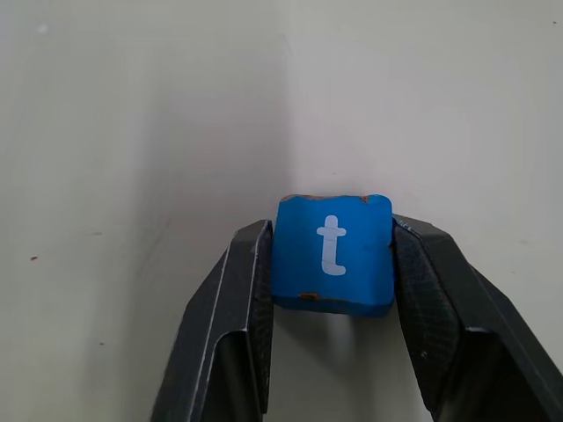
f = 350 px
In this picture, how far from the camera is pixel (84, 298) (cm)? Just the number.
10.4
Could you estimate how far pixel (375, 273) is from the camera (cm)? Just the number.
8.5
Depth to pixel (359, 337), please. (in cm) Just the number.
9.4
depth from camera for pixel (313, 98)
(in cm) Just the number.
12.7
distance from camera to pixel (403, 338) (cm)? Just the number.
9.3
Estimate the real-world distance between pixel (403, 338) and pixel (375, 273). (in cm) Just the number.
2.3
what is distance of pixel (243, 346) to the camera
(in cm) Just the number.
6.3
